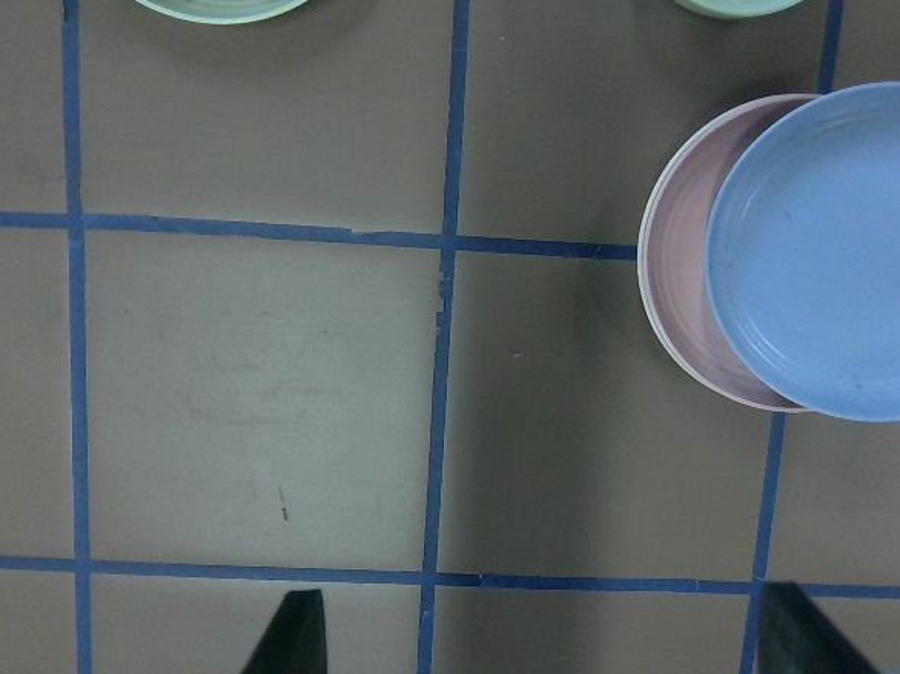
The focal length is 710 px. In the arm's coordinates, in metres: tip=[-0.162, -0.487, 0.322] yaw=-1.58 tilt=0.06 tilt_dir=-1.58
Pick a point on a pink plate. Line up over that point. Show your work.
Pink plate: pixel (681, 201)
Spot straight below the gripper: (476, 376)
Error right in the image ≈ 0.136 m
Error up in the image ≈ 0.115 m
Image right, in the arm's axes = (cos(yaw), sin(yaw)) = (cos(-1.58), sin(-1.58)) = (-0.009, -1.000)
Image up, in the arm's axes = (-sin(yaw), cos(yaw)) = (1.000, -0.009)
Move = error right × image right + error up × image up = 0.136 × (-0.009, -1.000) + 0.115 × (1.000, -0.009) = (0.114, -0.137) m
New position = tip + move = (-0.162, -0.487) + (0.114, -0.137) = (-0.048, -0.624) m
Length of the move = √(0.114² + (-0.137)²) = 0.178 m
Lined up before the move (within 0.02 m)? 0.178 ≥ 0.02, so no
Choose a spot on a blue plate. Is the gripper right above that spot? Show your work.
Blue plate: pixel (837, 232)
Spot straight below the gripper: (476, 376)
Error right in the image ≈ 0.240 m
Error up in the image ≈ 0.093 m
Image right, in the arm's axes = (cos(yaw), sin(yaw)) = (cos(-1.58), sin(-1.58)) = (-0.009, -1.000)
Image up, in the arm's axes = (-sin(yaw), cos(yaw)) = (1.000, -0.009)
Move = error right × image right + error up × image up = 0.240 × (-0.009, -1.000) + 0.093 × (1.000, -0.009) = (0.091, -0.241) m
New position = tip + move = (-0.162, -0.487) + (0.091, -0.241) = (-0.071, -0.728) m
Length of the move = √(0.091² + (-0.241)²) = 0.258 m
Lined up (within 0.02 m)? 0.258 ≥ 0.02, so no
